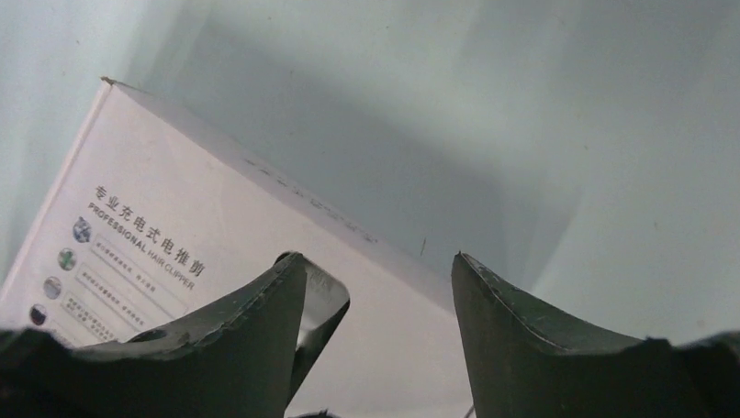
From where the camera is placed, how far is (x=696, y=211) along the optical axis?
0.20 m

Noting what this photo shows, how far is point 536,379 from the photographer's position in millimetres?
65

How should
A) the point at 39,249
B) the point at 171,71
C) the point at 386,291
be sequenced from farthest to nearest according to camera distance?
the point at 171,71 → the point at 39,249 → the point at 386,291

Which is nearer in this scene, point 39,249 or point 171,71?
point 39,249

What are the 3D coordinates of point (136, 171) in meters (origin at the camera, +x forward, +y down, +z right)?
(0.220, -0.020, -0.129)

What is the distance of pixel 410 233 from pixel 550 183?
0.283 ft

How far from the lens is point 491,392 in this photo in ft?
0.30

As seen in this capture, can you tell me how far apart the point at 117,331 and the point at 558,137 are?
0.27m

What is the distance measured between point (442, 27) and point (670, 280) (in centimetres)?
19.5

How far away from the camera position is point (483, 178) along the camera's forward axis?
0.23m

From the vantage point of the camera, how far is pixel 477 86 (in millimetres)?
237

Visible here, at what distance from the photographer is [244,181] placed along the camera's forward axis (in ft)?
0.68

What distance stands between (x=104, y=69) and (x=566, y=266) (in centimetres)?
36.0

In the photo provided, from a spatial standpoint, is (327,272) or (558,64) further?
(558,64)

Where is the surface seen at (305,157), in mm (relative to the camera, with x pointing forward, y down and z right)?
(264, -34, -43)

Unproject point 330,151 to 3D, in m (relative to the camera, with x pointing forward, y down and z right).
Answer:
(0.260, -0.037, -0.026)

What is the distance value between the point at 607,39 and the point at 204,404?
258mm

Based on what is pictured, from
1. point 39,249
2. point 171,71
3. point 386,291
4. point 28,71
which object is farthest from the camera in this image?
point 28,71

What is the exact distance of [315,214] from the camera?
0.704 ft

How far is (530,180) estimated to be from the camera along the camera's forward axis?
227 mm

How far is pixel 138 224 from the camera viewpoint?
21.8 cm
